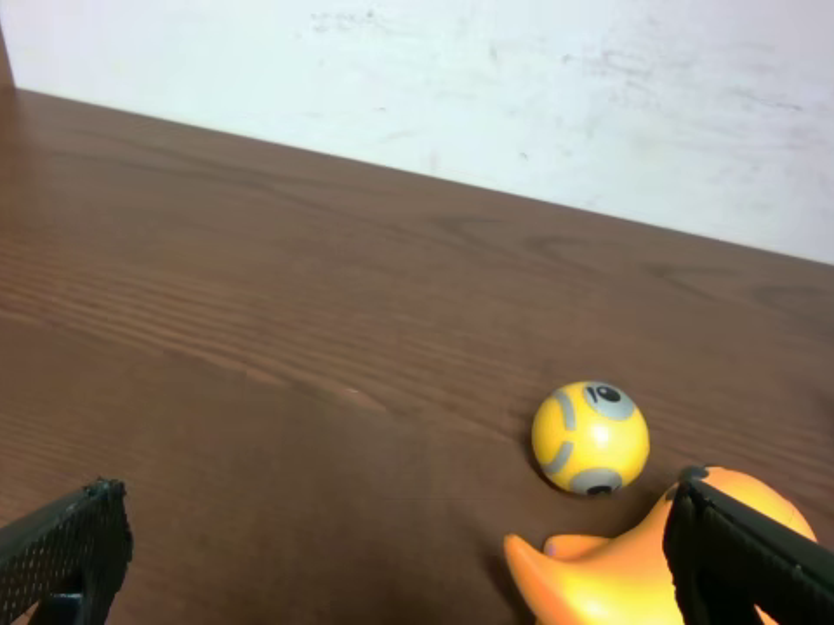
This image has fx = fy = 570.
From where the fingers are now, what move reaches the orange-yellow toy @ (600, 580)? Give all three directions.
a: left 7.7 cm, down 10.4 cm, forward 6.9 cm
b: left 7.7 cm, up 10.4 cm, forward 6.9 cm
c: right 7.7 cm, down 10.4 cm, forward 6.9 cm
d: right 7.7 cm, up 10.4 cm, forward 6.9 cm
c: right 7.7 cm, down 10.4 cm, forward 6.9 cm
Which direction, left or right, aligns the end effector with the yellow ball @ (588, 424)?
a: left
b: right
b: right
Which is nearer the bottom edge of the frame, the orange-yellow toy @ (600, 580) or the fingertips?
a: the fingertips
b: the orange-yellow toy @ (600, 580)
b: the orange-yellow toy @ (600, 580)
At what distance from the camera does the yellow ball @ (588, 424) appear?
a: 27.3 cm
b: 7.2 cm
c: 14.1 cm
a: 27.3 cm
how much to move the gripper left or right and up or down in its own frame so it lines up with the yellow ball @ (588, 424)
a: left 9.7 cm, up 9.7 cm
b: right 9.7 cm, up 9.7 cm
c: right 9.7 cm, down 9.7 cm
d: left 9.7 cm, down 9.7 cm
c: right 9.7 cm, down 9.7 cm
